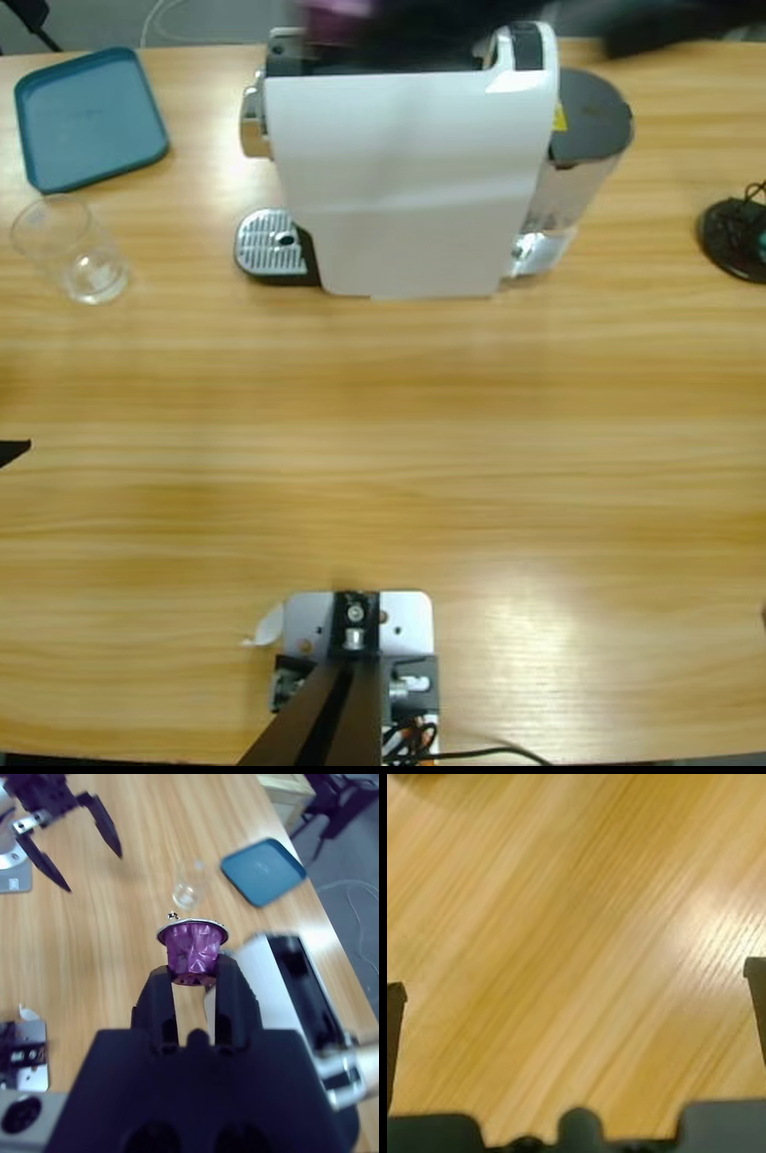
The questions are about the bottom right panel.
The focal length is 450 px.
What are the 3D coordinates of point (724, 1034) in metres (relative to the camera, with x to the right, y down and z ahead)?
(0.086, 0.041, 0.259)

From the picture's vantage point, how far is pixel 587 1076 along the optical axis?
0.26m

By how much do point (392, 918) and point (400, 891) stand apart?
0.02m

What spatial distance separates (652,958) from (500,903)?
0.331 ft

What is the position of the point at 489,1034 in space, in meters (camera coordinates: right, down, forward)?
(-0.053, 0.043, 0.268)

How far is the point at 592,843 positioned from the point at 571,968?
81 mm

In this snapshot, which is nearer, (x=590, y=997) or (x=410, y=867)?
(x=590, y=997)

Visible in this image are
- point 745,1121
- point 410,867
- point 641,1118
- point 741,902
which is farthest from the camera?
point 410,867

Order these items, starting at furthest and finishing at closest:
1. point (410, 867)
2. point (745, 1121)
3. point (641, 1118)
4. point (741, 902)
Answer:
1. point (410, 867)
2. point (741, 902)
3. point (641, 1118)
4. point (745, 1121)

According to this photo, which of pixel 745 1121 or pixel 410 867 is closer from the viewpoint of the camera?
pixel 745 1121

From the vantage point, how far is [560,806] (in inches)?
11.80

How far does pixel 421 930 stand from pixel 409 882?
3.3 cm

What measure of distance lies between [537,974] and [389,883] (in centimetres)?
11.4

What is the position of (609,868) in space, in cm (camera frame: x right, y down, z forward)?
(2.0, -5.8, 28.7)

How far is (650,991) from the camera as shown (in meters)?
0.27

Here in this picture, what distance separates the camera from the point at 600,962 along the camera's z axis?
27.4 cm

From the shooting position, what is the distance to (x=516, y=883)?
289 mm

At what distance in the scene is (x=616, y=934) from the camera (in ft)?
0.91

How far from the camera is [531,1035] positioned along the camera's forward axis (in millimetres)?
266

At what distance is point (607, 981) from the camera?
27.1cm

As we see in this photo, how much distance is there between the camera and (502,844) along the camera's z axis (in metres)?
0.30

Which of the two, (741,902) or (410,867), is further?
(410,867)

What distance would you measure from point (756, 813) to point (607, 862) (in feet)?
0.31
